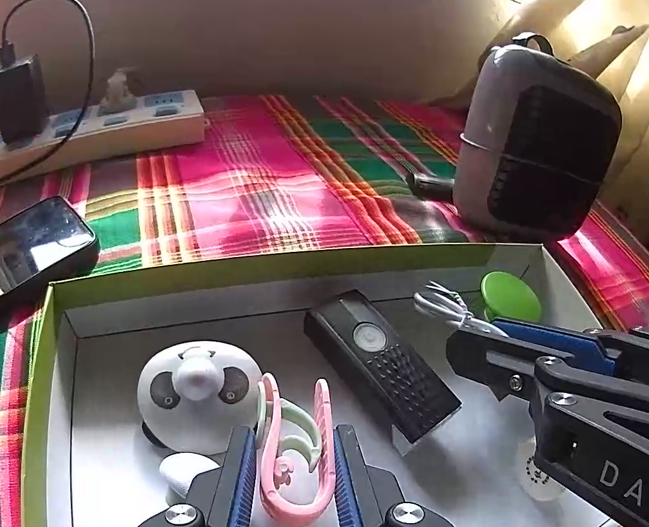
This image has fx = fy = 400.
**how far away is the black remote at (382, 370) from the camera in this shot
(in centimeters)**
13.7 cm.

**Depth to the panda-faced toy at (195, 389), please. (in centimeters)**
11.9 cm.

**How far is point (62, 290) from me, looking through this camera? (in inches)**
5.0 in.

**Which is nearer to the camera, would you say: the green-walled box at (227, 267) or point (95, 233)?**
The green-walled box at (227, 267).

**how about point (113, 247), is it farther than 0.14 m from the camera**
Yes.

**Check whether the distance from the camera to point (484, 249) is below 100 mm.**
No.

